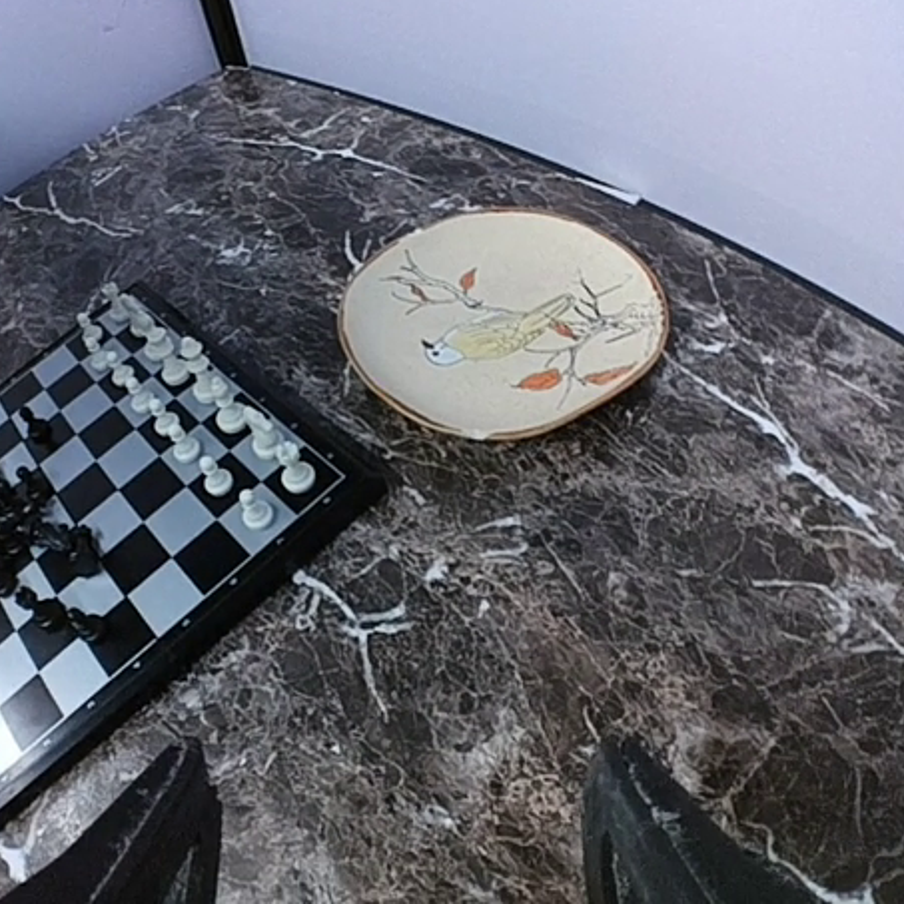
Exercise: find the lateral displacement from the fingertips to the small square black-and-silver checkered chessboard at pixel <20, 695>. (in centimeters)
19.6 cm left

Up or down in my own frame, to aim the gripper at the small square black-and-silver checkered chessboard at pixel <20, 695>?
down

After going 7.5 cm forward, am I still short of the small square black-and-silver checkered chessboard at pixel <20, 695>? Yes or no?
yes

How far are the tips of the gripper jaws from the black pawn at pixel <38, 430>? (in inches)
15.5 in

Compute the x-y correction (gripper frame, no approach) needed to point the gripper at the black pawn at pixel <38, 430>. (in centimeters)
23.6 cm left, then 8.9 cm down

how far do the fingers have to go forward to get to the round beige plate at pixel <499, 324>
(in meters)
0.342 m

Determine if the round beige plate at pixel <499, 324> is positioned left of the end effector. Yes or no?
no

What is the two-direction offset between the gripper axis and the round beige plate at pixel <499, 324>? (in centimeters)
6.1 cm right, then 3.5 cm down

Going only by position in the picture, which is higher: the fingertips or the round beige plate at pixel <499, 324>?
the round beige plate at pixel <499, 324>

